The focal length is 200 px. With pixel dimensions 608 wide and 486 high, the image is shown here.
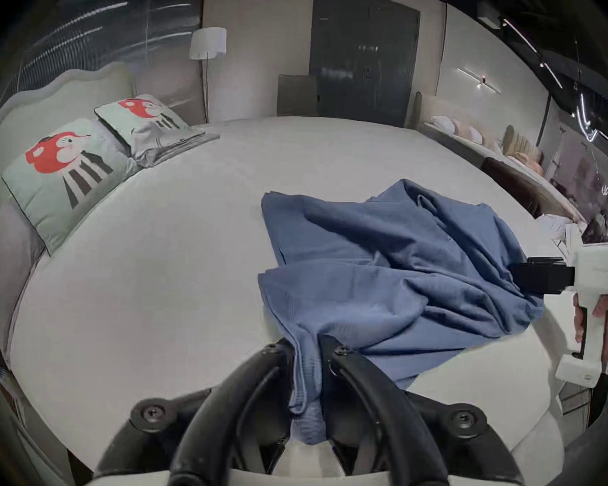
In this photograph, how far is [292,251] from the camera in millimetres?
225

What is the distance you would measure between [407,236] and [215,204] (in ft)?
0.984

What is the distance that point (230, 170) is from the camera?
1.413ft

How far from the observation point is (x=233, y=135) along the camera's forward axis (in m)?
0.710

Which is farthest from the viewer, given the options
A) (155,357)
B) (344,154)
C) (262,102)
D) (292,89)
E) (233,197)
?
(262,102)

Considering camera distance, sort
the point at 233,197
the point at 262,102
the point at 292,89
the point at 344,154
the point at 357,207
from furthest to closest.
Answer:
the point at 262,102 > the point at 292,89 > the point at 344,154 > the point at 233,197 > the point at 357,207

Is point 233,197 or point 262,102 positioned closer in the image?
point 233,197

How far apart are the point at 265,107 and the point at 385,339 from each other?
2763 millimetres

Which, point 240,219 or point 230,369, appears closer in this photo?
point 230,369

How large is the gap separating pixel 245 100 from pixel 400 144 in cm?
226.5

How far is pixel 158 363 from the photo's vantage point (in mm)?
134

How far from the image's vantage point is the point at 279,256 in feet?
0.754

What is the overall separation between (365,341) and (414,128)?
3.206m

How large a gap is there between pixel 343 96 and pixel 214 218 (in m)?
2.793

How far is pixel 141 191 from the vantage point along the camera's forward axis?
1.261ft

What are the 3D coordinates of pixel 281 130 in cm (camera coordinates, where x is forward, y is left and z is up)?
(74.7, 9.6, 46.6)

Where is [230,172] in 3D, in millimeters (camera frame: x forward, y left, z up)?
(424, 170, 163)

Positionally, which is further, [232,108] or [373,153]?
[232,108]

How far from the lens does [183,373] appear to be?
0.131m

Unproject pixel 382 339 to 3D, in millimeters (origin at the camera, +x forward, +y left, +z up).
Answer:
(139, -62, -76)

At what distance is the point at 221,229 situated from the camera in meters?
0.274

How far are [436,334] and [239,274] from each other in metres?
0.211

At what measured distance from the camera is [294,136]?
665 mm
